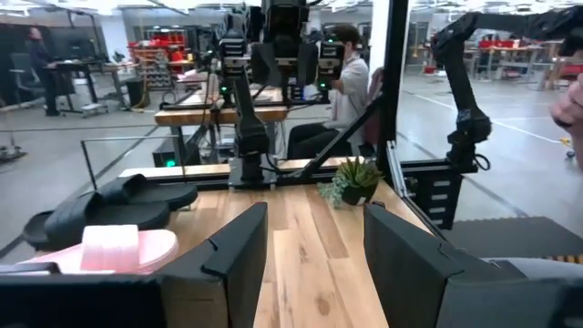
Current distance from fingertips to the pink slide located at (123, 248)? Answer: 413 mm
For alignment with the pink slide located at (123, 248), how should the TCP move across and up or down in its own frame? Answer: 255 mm to the left and 198 mm down
